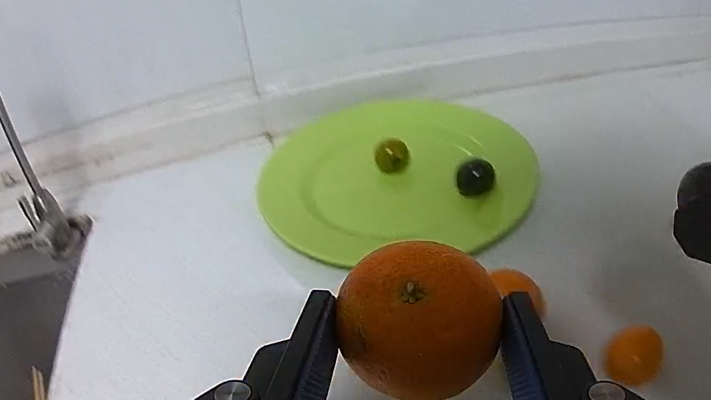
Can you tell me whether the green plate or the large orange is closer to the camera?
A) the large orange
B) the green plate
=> A)
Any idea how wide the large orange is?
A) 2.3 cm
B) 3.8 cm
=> B)
